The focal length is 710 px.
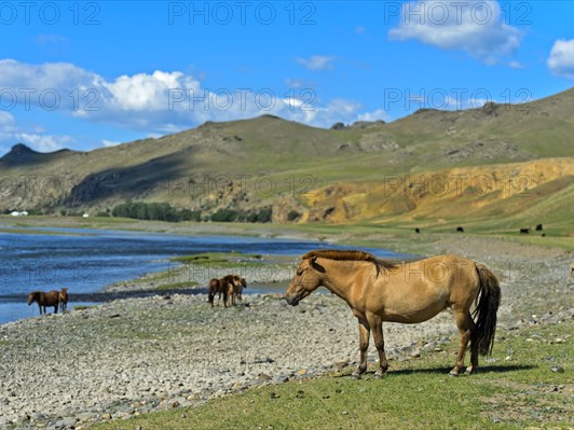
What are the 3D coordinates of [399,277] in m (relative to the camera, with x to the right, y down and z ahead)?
(2.41, 1.34, 15.27)

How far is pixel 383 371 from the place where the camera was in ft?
49.7

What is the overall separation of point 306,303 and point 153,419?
2304cm

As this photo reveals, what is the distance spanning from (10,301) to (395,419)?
116 feet

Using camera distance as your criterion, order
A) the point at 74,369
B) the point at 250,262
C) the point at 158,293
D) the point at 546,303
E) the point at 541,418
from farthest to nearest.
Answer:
1. the point at 250,262
2. the point at 158,293
3. the point at 546,303
4. the point at 74,369
5. the point at 541,418

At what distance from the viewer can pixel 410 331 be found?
26196 millimetres

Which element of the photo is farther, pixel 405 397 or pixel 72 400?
pixel 72 400

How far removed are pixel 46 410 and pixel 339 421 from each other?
739 centimetres

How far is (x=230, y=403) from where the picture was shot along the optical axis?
1401 cm

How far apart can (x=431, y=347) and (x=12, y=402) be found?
10.9 m

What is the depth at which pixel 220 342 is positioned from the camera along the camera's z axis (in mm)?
24961

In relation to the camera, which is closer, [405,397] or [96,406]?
[405,397]

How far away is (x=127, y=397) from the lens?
16.8m

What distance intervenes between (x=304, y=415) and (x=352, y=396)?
4.71 ft

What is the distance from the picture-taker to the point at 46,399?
1701 cm

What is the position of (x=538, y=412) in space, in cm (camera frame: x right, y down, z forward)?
(419, 329, 1193)

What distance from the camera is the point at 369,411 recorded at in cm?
1253

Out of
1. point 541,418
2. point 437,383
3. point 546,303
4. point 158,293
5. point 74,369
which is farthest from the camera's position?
point 158,293

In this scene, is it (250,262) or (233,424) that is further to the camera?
(250,262)

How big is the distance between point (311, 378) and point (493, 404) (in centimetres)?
477

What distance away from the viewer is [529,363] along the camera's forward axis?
624 inches

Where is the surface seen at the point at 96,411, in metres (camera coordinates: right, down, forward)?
(-4.06, 4.19, 15.12)

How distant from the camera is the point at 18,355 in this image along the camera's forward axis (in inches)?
891
